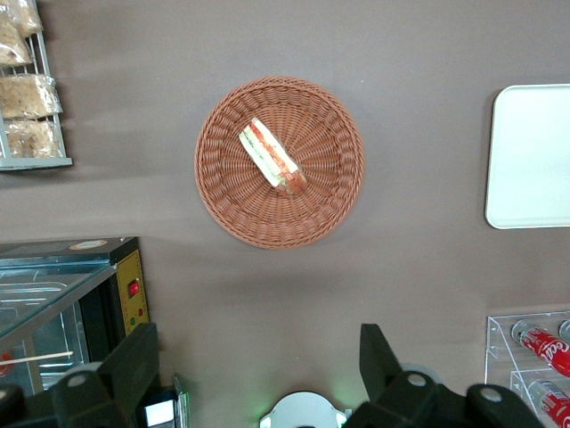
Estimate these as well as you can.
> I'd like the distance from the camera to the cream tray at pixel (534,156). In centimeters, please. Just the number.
64.7
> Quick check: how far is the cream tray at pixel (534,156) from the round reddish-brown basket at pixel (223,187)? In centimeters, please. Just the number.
58.7
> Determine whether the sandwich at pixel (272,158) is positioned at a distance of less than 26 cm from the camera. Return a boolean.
false
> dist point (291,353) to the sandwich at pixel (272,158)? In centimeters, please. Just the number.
41.7
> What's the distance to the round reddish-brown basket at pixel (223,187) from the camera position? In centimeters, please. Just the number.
64.0
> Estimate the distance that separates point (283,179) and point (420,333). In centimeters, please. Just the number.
45.3
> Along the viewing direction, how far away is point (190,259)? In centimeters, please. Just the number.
68.0
